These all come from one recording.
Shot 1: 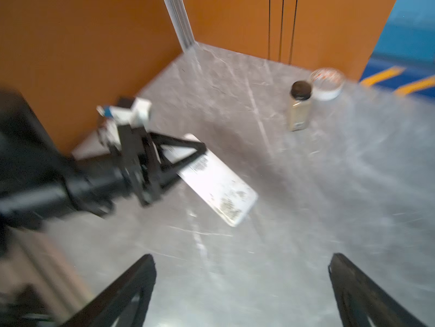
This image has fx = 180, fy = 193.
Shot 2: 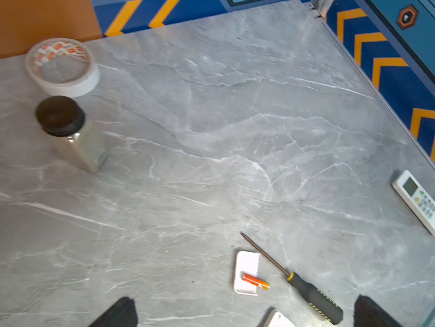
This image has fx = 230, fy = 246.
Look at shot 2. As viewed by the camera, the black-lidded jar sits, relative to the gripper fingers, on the left.
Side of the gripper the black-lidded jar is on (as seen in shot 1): right
